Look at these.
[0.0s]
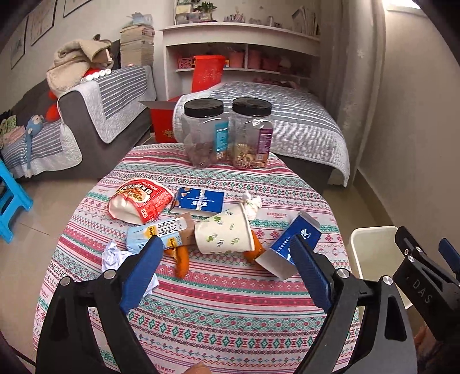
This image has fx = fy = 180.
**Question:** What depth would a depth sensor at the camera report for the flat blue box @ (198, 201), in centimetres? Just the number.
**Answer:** 34.2

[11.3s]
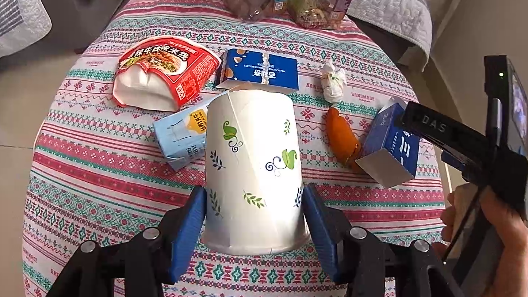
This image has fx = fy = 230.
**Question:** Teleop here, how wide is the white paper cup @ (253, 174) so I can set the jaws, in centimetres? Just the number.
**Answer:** 4.8

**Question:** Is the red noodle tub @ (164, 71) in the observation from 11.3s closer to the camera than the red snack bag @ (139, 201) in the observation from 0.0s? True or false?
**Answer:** True.

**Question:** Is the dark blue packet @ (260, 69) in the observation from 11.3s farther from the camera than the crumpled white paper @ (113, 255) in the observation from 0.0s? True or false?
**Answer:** True.

